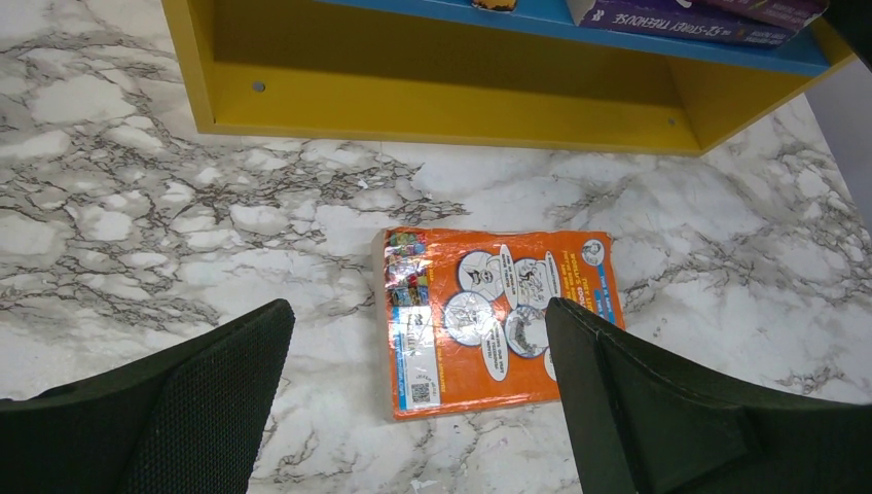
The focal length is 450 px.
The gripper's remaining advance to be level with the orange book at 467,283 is 11.0 centimeters.
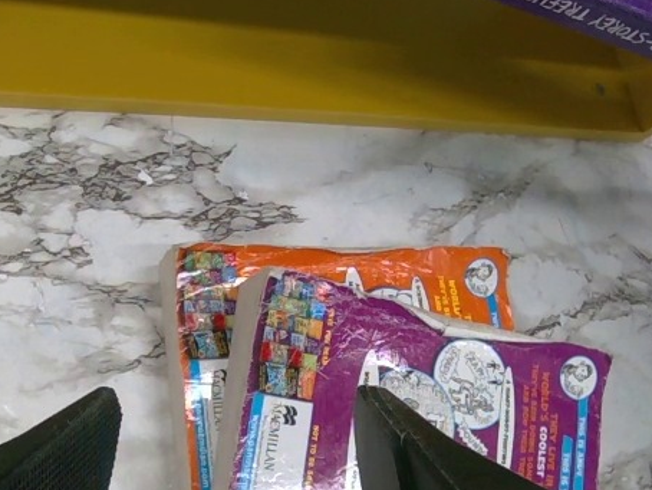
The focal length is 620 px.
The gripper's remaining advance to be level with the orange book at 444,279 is 16.0 centimeters.
